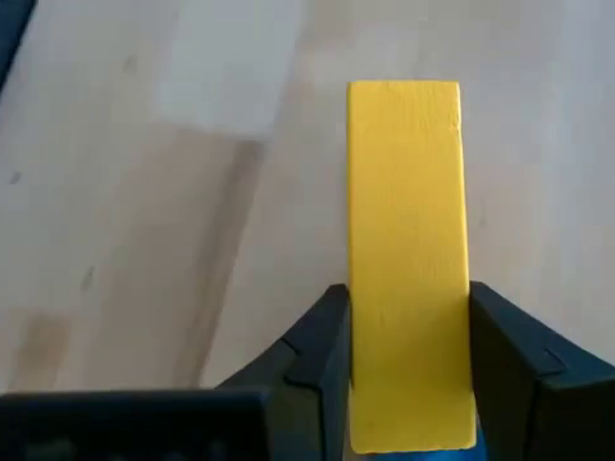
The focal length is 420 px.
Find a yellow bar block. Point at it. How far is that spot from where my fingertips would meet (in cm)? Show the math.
Where the fingertips would meet: pixel (403, 303), depth ≈ 10.9 cm
Yellow bar block: pixel (411, 382), depth ≈ 9.5 cm
Ahead = object depth - fingertip depth = 9.5 - 10.9 = -1.4 cm
Right of the fingertips ≈ 0.1 cm
Down from the fingertips ≈ 1.6 cm
Straight-line distance = √(ahead² + right² + down²) = √((-1.4)² + 0.1² + 1.6²) = 2.1 cm
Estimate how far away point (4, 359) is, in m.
0.124
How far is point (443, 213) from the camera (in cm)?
10.0
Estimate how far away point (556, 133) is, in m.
0.136
